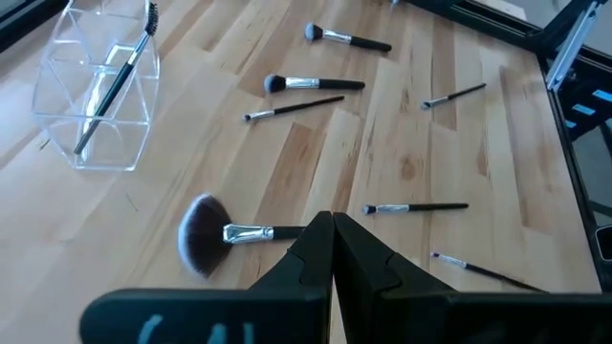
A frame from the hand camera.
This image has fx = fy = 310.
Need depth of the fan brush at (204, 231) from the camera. 28.2 cm
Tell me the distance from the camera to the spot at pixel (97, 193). 28.6 cm
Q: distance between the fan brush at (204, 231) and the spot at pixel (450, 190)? 29.6 cm
